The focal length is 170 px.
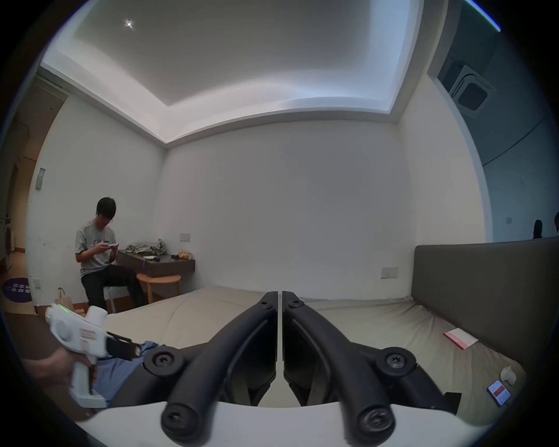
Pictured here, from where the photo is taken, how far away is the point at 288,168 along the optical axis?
5.130 feet

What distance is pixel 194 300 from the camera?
43.13 inches

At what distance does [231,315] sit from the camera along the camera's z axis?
95.2 cm

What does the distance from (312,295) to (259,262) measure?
0.578m

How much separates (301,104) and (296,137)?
1.510ft

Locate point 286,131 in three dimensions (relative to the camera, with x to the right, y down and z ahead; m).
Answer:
(0.074, -1.014, 1.627)

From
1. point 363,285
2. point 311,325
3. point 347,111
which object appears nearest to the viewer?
point 311,325

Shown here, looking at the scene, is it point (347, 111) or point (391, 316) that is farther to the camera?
point (347, 111)

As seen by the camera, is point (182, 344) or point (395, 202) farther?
point (395, 202)

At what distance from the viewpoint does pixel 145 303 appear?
1055 millimetres

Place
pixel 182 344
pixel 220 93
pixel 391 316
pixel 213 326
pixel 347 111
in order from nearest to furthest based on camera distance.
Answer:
pixel 182 344 < pixel 213 326 < pixel 391 316 < pixel 347 111 < pixel 220 93

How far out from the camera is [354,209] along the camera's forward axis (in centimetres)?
137.3

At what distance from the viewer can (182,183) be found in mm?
1885

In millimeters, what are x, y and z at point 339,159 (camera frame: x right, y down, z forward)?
(584, -624, 1455)

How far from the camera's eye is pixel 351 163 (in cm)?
142.6

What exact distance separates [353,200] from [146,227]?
2.582 m

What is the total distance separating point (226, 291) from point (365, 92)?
2.633 metres

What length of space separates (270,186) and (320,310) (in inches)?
46.57

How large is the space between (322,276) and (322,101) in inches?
72.85

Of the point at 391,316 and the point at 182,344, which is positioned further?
the point at 391,316

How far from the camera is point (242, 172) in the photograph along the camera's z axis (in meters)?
1.678

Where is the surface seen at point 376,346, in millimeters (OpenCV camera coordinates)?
(469, 598, 566)

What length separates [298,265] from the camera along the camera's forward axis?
1.425m
